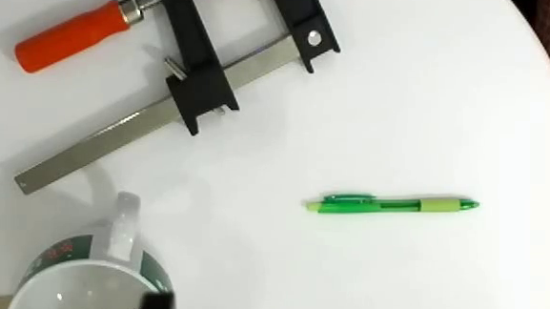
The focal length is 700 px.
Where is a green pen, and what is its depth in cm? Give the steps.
Location: (392, 206)
Endpoints: (306, 204), (478, 204)
Size in the image = 478 - 306 = 172 px
True size ≈ 13.8 cm
Depth = focal length · true size / size in the image = 700 · 13.8 / 172 = 56.2 cm
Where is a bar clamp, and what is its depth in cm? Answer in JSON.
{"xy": [201, 89], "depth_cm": 49.3}
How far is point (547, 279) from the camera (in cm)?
60.0
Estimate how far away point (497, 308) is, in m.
0.61
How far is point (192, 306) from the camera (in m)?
0.59
